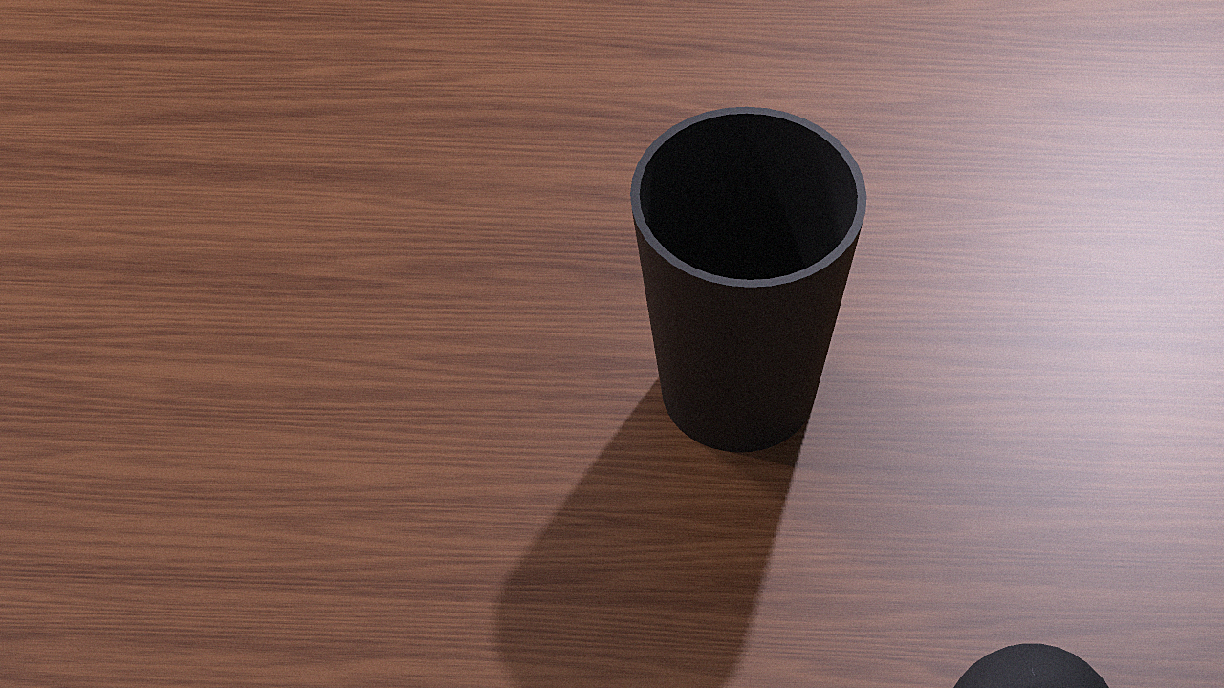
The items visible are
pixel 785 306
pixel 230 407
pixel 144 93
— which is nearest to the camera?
pixel 785 306

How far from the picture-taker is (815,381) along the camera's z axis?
109.9 centimetres

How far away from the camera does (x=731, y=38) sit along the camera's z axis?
1.233 metres

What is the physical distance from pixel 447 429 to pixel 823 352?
0.448ft

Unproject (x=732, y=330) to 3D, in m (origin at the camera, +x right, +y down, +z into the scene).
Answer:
(0.039, -0.005, 1.045)

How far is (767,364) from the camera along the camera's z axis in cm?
106.5

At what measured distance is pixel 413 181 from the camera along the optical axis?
1189 millimetres

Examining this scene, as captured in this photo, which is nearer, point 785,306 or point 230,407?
point 785,306

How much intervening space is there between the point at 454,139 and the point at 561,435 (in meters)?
0.143

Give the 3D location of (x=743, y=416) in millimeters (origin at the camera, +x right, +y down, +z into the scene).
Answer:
(45, 25, 1092)

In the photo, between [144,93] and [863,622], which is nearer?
[863,622]

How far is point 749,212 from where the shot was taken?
1100mm

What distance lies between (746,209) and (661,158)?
50 mm

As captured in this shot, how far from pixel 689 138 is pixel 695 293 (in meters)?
0.063

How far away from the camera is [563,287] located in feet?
3.801

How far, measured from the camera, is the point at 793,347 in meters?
1.061

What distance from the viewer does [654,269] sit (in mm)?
1044
